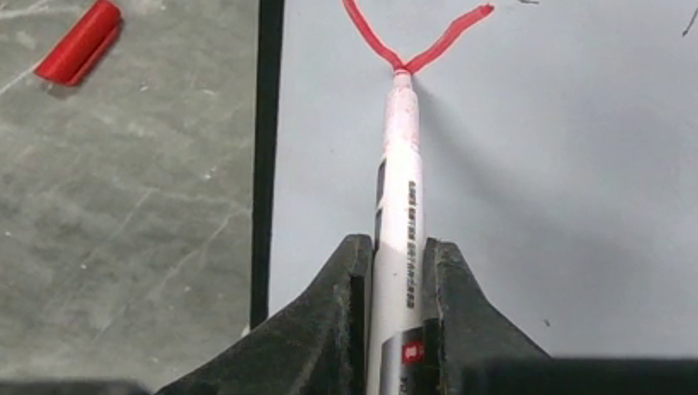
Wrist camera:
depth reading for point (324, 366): 95 millimetres
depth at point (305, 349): 94 millimetres
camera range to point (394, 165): 156 millimetres
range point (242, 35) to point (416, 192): 204 millimetres
